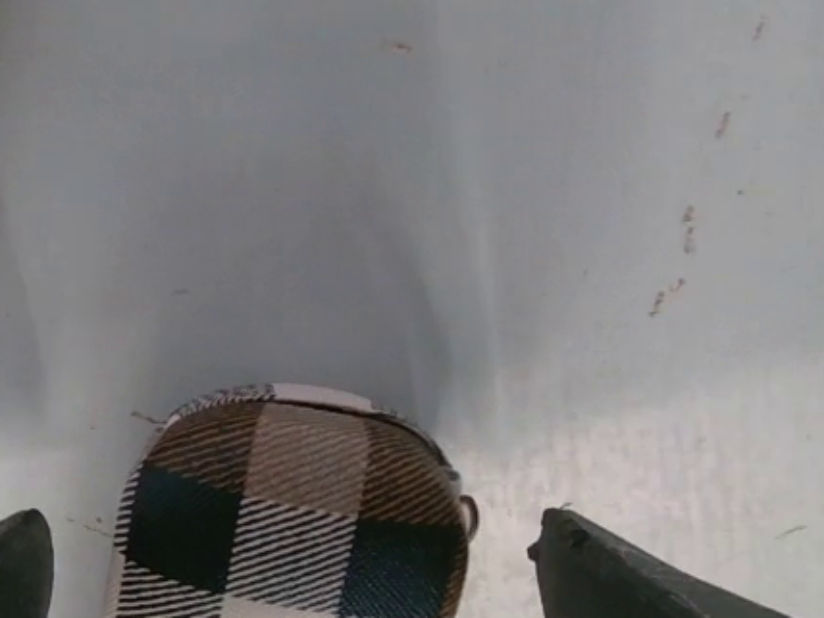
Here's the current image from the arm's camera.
### State the distance between the gripper fingertips and the plaid case at (x=295, y=518). (in cm)
2.3 cm

